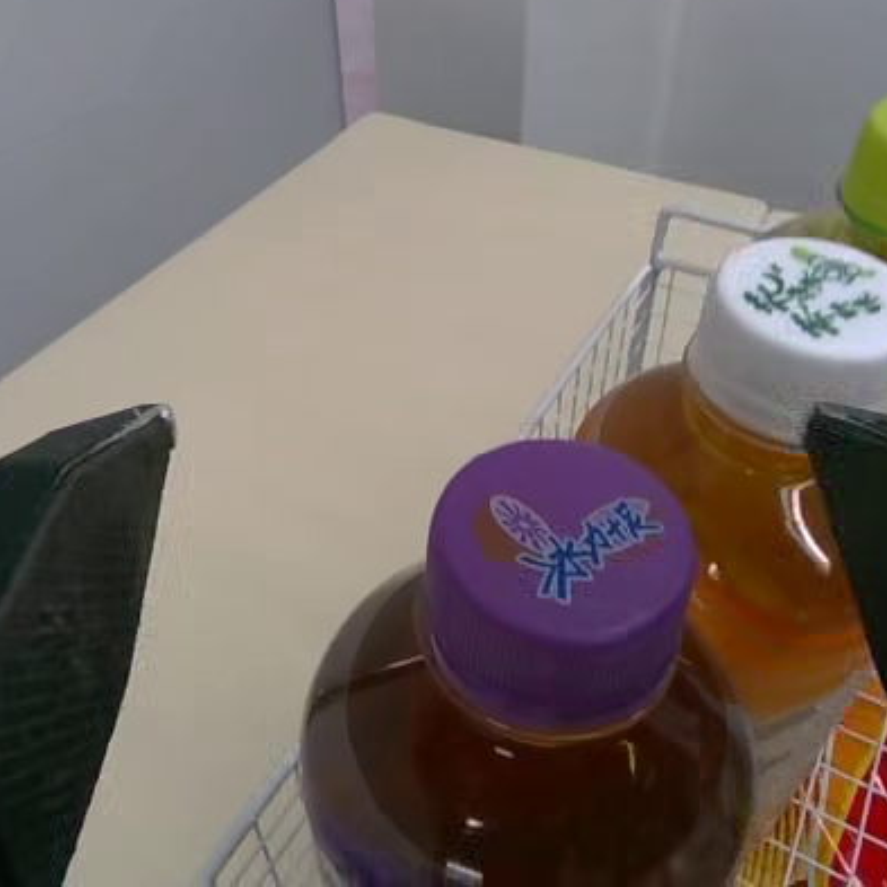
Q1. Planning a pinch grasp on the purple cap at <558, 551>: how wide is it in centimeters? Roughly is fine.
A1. About 3 centimeters

